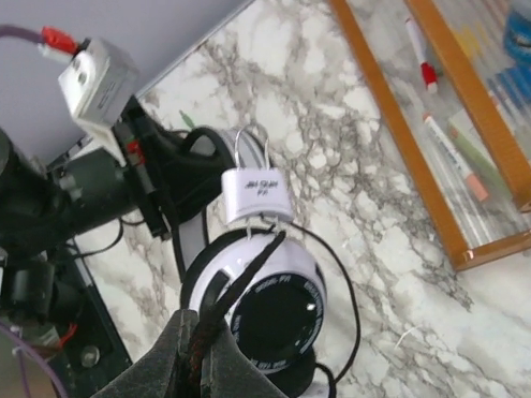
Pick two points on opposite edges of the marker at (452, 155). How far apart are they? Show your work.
Real size ≈ 12.0 cm
Edges: (423, 116), (485, 199)
Apparent size = sqrt((485 - 423)^2 + (199 - 116)^2) = 104 px
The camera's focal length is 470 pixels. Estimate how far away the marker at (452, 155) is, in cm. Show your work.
Depth = focal length * real size / apparent size = 470 * 12.0 / 104 = 54.2 cm
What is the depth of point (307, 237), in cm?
58.6
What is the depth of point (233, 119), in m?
0.678
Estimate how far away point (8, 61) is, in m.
0.658
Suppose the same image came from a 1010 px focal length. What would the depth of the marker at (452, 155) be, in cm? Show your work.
Depth = focal length * real size / apparent size = 1010 * 12.0 / 104 = 116.5 cm
